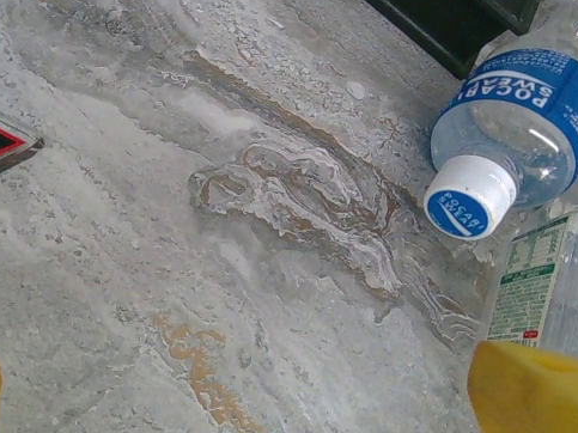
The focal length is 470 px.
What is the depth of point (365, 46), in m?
0.256
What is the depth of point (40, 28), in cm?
19.5
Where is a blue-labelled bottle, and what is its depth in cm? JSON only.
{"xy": [515, 134], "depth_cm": 19.2}
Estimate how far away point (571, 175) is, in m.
0.195
